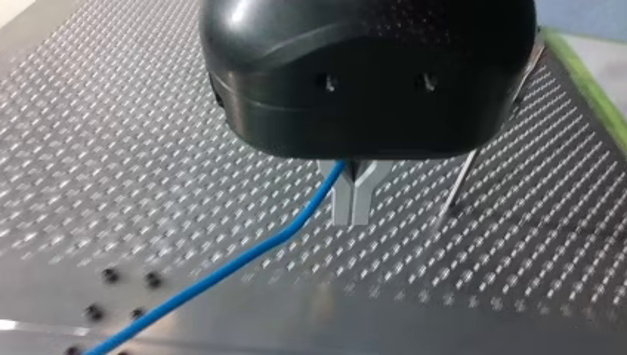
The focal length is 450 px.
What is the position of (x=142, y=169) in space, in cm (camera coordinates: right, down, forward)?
(-16.2, -2.0, 41.6)

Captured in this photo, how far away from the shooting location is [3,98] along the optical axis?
0.461m

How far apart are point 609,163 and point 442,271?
12.22 inches

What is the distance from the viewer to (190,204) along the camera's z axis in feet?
1.284

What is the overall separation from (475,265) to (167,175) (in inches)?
11.27

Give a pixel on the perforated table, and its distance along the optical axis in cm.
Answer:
(111, 148), 43.0 cm

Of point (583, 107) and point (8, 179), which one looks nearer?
point (8, 179)

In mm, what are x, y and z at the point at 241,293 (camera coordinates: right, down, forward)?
(-57, 76, 333)

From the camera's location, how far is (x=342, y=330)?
0.323 meters

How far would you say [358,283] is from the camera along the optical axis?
0.356 metres

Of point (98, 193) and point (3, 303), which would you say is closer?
point (3, 303)

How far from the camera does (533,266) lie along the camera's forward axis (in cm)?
39.7

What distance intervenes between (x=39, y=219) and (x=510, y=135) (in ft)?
1.662

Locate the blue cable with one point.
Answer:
[222,269]

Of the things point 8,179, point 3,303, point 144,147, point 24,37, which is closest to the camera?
point 3,303

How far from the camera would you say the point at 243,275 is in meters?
0.345

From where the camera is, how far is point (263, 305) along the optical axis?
329mm

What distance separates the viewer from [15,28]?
56.5 cm

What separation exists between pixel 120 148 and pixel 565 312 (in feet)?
1.374
